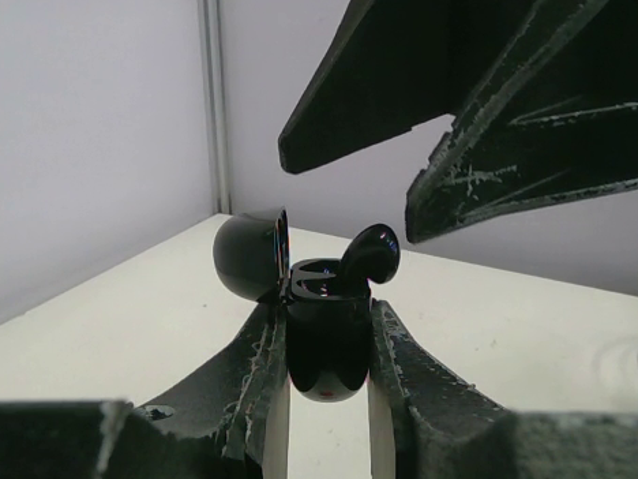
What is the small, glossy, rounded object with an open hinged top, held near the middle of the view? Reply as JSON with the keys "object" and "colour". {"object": "earbud charging case", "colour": "black"}
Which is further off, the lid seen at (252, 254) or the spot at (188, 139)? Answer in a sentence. The spot at (188, 139) is further away.
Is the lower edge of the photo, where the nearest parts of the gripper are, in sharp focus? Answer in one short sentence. No, the nearest gripper parts along the bottom edge look blurry.
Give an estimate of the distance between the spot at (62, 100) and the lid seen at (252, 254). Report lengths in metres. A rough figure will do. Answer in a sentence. It's about 0.67 metres.
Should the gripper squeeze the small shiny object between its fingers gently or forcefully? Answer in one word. Gently
